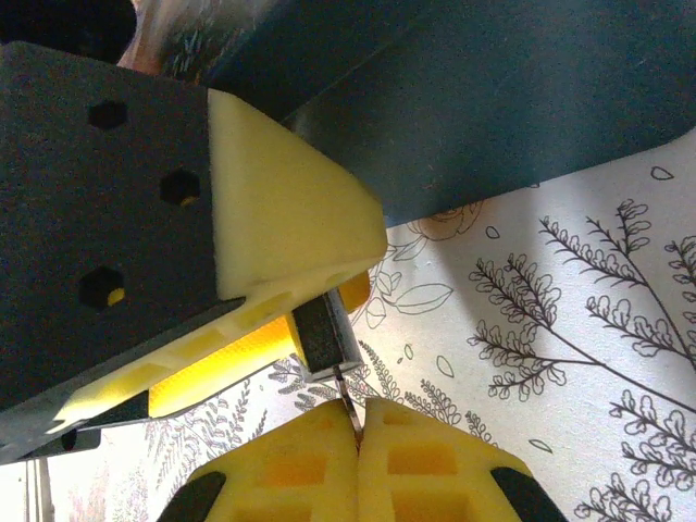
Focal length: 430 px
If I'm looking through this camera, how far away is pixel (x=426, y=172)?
9.9 cm
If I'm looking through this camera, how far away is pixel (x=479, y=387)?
10.2 cm
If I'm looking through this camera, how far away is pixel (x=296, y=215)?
7.0 cm
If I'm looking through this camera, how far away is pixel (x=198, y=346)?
6.9 cm
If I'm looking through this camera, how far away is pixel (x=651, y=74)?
6.6 cm
